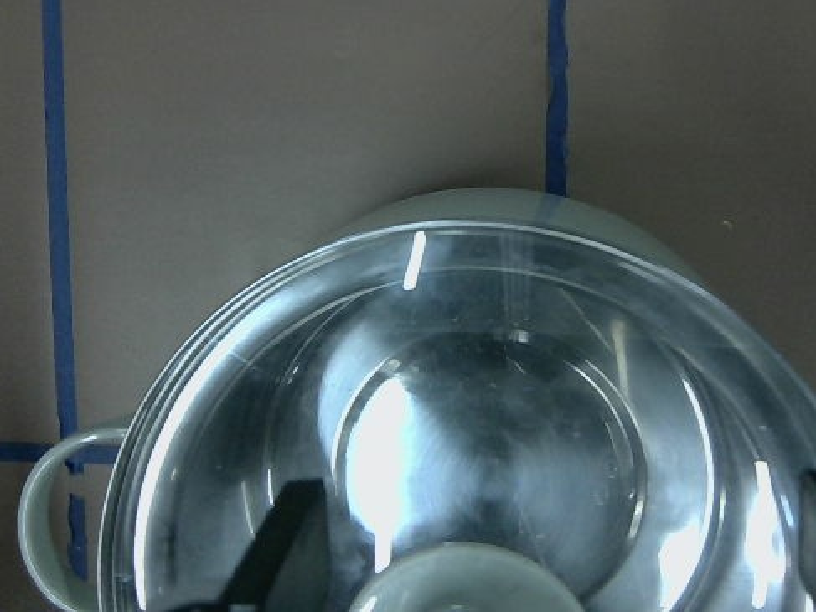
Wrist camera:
- In this wrist-cam shot, is the lid near (464,431) on the left or the right side of the fingers?
- left
- In the direction the fingers point, how far is the lid near (464,431) ahead of the jaws, in cm?
- 17.9 centimetres
